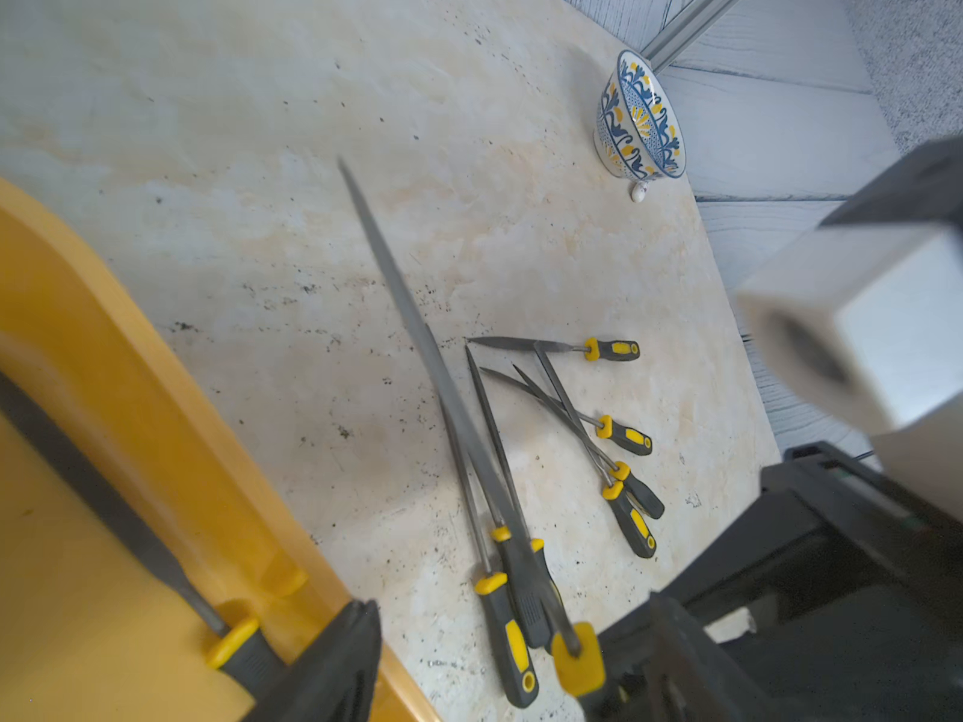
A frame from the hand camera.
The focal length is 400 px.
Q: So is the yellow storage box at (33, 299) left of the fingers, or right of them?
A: Looks like left.
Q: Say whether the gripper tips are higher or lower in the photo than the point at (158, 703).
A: The gripper tips are higher in the photo.
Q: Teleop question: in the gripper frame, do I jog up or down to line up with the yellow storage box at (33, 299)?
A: Shift up.
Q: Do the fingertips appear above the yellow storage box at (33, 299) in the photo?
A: No.
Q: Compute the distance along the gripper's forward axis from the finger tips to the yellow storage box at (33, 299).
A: Looks like 43mm.
